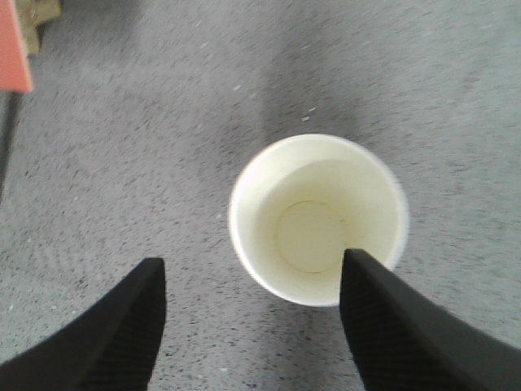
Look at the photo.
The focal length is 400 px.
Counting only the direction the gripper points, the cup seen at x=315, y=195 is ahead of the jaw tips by 0.18 m.
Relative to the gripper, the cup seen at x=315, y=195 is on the right.
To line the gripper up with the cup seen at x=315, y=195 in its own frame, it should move 0.05 m right and 0.06 m down.
